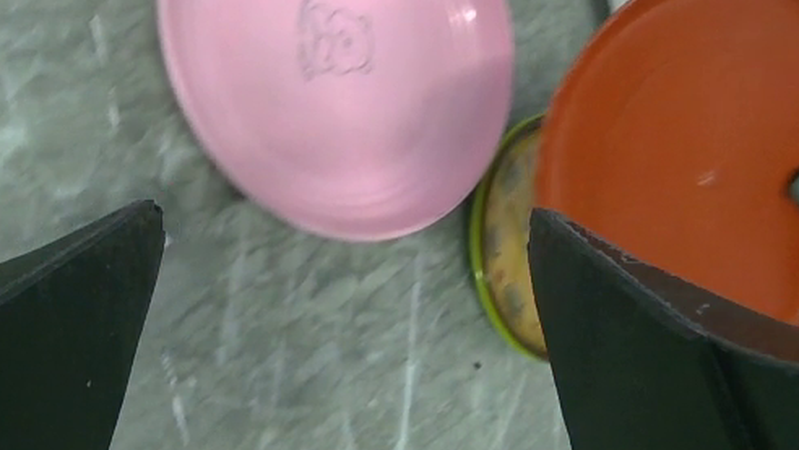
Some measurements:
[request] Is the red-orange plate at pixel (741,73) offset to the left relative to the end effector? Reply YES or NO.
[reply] NO
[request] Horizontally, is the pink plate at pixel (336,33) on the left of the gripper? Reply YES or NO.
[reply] YES
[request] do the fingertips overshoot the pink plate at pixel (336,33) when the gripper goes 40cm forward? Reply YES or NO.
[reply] YES
